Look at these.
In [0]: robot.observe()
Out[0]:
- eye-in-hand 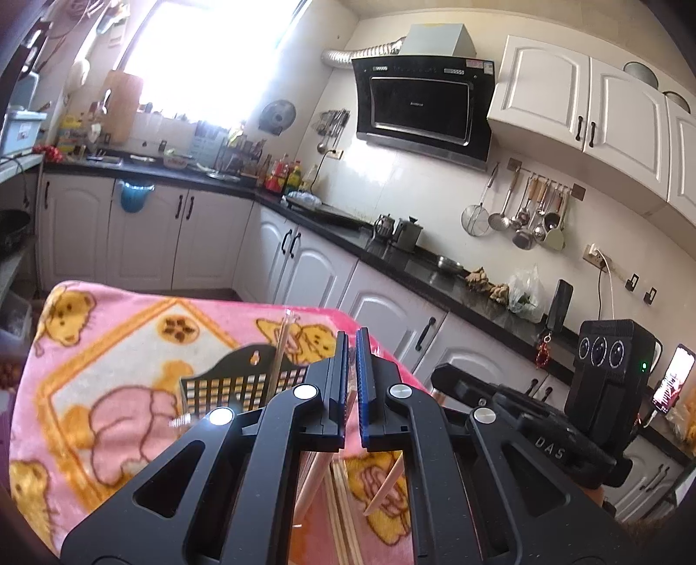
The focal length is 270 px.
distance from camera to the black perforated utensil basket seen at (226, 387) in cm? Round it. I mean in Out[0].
Roughly 26 centimetres.
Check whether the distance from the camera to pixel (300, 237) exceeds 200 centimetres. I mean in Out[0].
No.
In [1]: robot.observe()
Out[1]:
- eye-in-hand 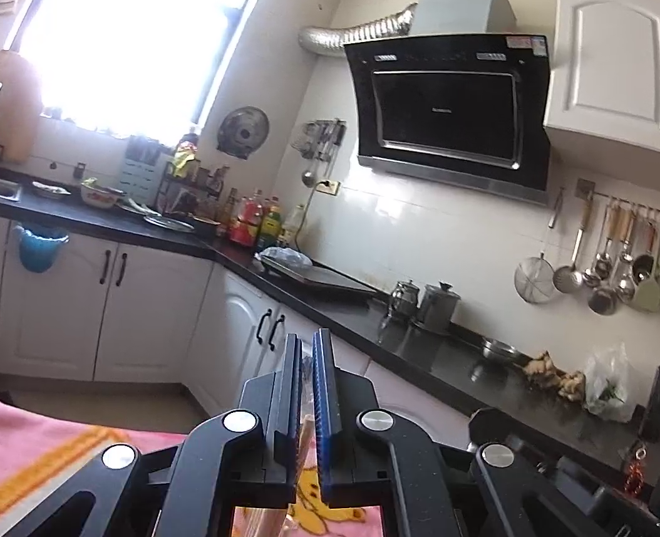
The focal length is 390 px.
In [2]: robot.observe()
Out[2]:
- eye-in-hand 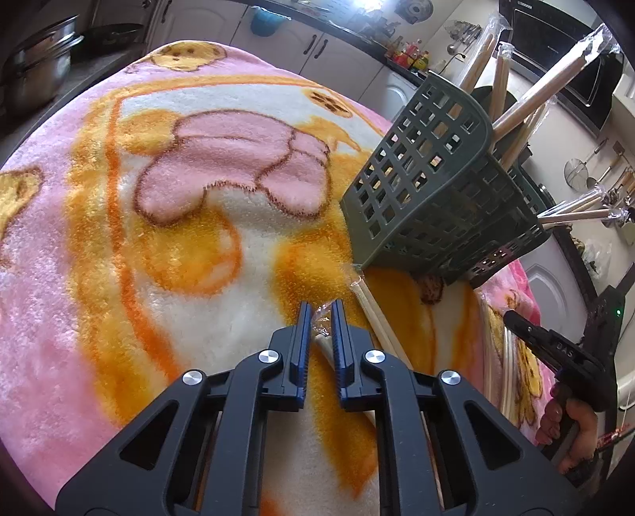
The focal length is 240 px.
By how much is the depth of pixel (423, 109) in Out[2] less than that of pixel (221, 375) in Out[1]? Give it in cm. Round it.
129 centimetres.
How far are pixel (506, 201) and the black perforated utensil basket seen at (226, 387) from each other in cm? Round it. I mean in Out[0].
Roughly 137 centimetres.
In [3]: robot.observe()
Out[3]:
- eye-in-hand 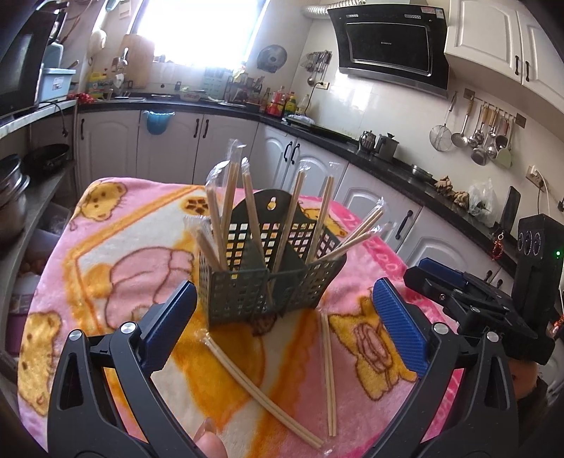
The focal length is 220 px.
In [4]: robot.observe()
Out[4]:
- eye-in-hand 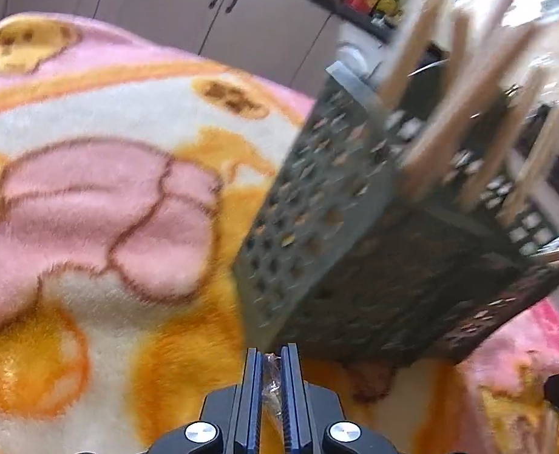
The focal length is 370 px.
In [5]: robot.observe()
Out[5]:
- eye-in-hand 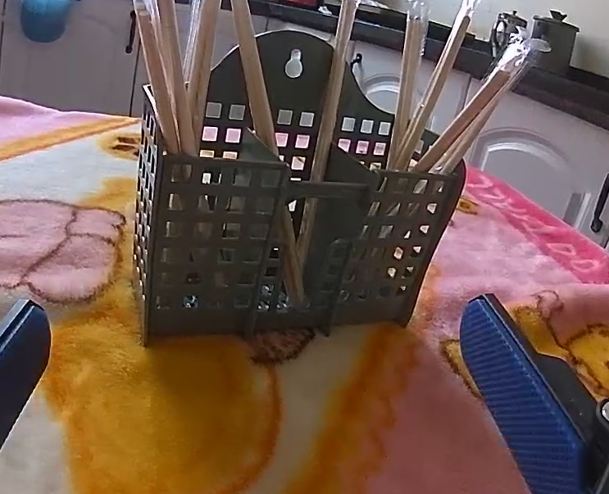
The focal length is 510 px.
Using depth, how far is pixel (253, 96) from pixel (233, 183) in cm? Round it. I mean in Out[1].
Roughly 51 centimetres.
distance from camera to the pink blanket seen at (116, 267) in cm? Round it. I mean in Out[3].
Roughly 26 centimetres.
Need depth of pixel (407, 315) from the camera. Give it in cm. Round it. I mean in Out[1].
Roughly 137 centimetres.
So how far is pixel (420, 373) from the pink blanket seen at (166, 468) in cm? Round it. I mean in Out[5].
Roughly 16 centimetres.
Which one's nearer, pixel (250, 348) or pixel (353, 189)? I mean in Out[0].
Pixel (250, 348).
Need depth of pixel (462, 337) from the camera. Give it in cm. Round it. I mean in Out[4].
Roughly 22 centimetres.
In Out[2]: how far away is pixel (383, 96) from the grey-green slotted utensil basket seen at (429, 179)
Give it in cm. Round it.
Roughly 133 centimetres.
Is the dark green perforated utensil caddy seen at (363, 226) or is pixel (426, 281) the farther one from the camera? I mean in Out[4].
Pixel (426, 281).
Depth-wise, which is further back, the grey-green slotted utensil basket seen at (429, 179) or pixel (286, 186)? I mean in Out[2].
Pixel (286, 186).
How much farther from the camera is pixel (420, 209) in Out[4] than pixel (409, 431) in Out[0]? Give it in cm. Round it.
5 centimetres.
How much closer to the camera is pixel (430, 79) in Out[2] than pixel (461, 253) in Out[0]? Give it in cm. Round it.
118 centimetres.
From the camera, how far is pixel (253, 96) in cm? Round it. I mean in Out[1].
Roughly 198 centimetres.
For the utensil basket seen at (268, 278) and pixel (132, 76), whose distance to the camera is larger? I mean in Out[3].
Pixel (132, 76).
